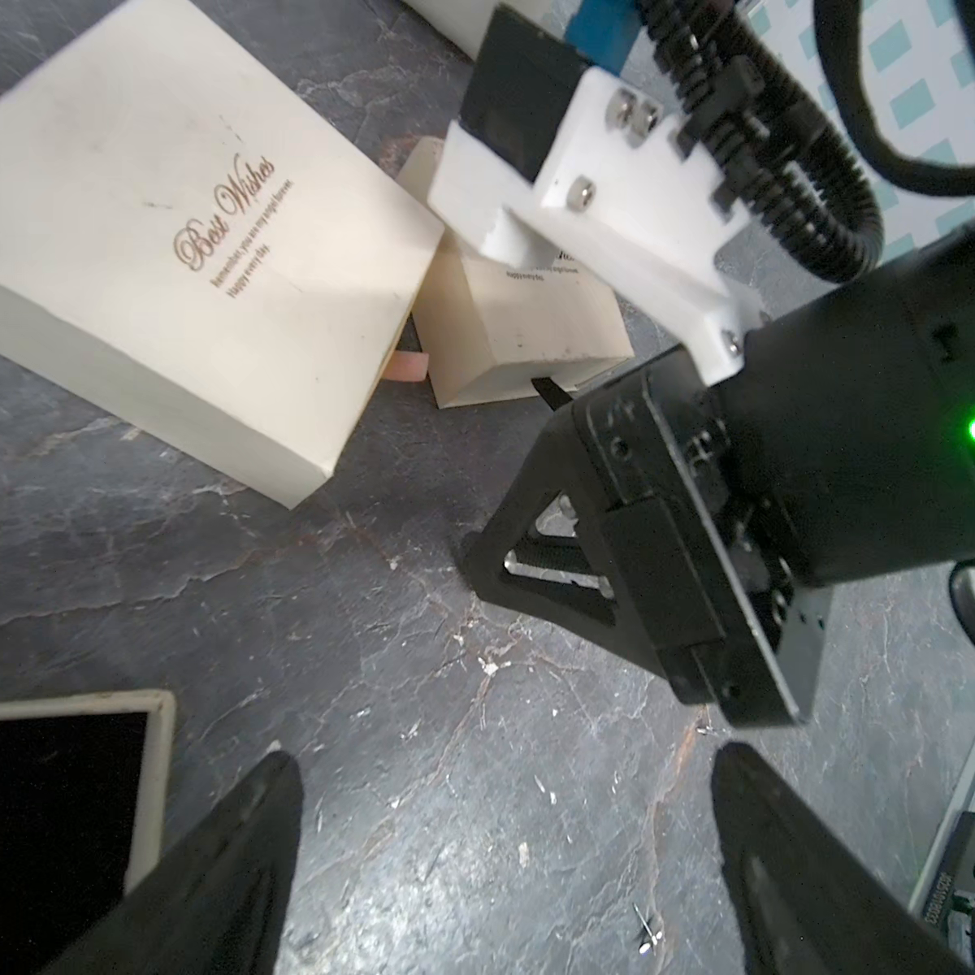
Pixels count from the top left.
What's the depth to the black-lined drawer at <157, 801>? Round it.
That's 4 in.
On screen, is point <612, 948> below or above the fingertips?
In the picture, point <612, 948> is below the fingertips.
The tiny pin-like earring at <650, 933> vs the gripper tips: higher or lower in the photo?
In the photo, the tiny pin-like earring at <650, 933> appears lower than the gripper tips.
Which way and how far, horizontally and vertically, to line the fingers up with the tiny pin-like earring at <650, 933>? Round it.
Adjust 2 in to the right and 6 in down.
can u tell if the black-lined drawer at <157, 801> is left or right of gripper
Going by the photo, left.
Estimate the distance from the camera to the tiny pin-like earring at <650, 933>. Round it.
It's roughly 8 in from the lens.
